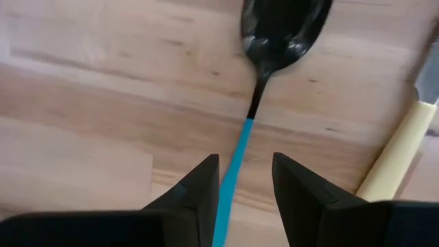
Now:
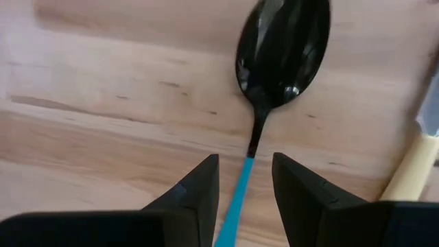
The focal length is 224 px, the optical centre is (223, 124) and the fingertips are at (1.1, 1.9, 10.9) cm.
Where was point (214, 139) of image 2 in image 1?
[215, 101]
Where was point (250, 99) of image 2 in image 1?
[253, 60]
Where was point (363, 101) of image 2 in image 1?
[364, 66]
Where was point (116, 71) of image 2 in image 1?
[119, 27]
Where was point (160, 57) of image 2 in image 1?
[165, 15]
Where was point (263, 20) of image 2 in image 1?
out of view
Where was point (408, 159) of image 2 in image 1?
[402, 129]
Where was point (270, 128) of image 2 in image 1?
[270, 92]
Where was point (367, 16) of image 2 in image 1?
out of view
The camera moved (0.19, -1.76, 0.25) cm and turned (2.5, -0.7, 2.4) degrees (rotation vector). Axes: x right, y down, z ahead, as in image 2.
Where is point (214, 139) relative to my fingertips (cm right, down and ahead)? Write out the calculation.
In image 1: (215, 101)
Lens distortion: small
Corrected for the turn = (215, 101) rotated by (-2.5, 0.7, -2.4) degrees = (217, 111)
Disparity in y = 111 - 139 = -28 px
Pixels from centre = 111 - 124 = -13 px
Depth = (focal length × move down - pixels from centre × move ahead) / disparity = (224 × (-1.76) - (-13) × 0.25) / (-28) = (-394.24 - (-3.25)) / (-28) = -390.99 / (-28) = 14.0 cm
Right of the camera = (x - centre x) × depth / focal length = (214 - 223) × 14.0 / 224 = -0.6 cm
Down from the camera = (y - centre y) × depth / focal length = (139 - 124) × 14.0 / 224 = 0.9 cm
Offset = (right, down, depth) - fingertips = (-0.6, 0.9, 14.0) - (1.1, 1.9, 10.9) = (-1.7, -1.0, 3.1) cm
If I closed now, would that point be between the fingertips? no
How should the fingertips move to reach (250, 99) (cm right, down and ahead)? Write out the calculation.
In image 1: (253, 60)
Lens distortion: small
Corrected for the turn = (253, 60) rotated by (-2.5, 0.7, -2.4) degrees = (253, 69)
Disparity in y = 69 - 99 = -30 px
Pixels from centre = 69 - 124 = -55 px
Depth = (focal length × move down - pixels from centre × move ahead) / disparity = (224 × (-1.76) - (-55) × 0.25) / (-30) = (-394.24 - (-13.75)) / (-30) = -380.49 / (-30) = 12.7 cm
Right of the camera = (x - centre x) × depth / focal length = (250 - 223) × 12.7 / 224 = 1.5 cm
Down from the camera = (y - centre y) × depth / focal length = (99 - 124) × 12.7 / 224 = -1.4 cm
Offset = (right, down, depth) - fingertips = (1.5, -1.4, 12.7) - (1.1, 1.9, 10.9) = (0.4, -3.3, 1.8) cm
If I closed now, would that point be between the fingertips? no
